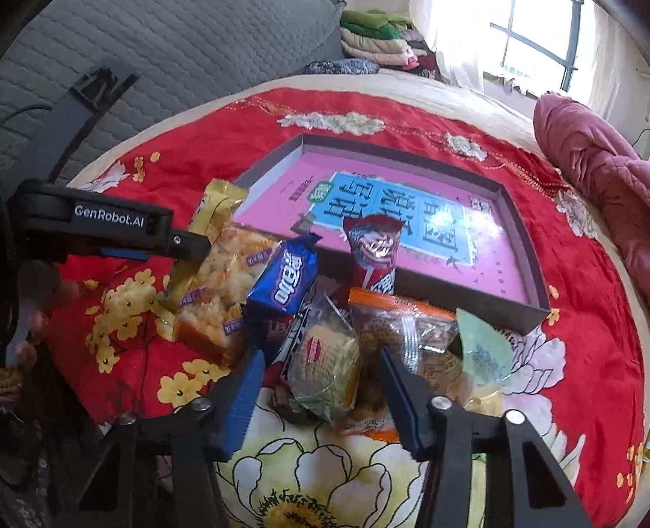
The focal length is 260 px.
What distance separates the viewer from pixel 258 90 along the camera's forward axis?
0.705m

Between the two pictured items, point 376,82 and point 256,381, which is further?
point 376,82

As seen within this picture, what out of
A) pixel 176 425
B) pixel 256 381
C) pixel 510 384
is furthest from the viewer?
pixel 510 384

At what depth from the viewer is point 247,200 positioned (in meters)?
0.260

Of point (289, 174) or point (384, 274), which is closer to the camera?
point (384, 274)

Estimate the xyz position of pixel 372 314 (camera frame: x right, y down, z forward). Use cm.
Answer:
(2.5, 2.6, 13.5)

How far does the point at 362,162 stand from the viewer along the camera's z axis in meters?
0.347

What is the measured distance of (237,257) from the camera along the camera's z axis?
0.533 feet

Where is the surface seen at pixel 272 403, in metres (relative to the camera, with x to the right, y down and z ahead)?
(-0.031, 0.081, 0.136)

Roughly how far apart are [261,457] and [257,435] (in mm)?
13

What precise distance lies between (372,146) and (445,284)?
0.799 feet

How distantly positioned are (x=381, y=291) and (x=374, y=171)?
23.3cm

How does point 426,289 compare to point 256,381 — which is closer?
point 256,381

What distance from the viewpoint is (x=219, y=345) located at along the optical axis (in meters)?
0.139

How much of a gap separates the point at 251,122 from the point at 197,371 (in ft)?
1.544

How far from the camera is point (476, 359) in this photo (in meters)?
0.123

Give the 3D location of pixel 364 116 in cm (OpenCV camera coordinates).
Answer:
(8.3, -31.3, 48.7)

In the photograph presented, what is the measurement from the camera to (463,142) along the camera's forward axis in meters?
0.443

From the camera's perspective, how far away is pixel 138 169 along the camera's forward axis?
321 millimetres

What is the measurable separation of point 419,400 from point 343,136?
424 millimetres

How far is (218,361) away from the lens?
5.88 inches

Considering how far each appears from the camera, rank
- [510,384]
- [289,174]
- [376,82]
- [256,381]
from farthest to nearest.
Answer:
[376,82] > [289,174] > [510,384] > [256,381]

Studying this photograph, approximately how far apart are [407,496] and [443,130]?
0.598 metres
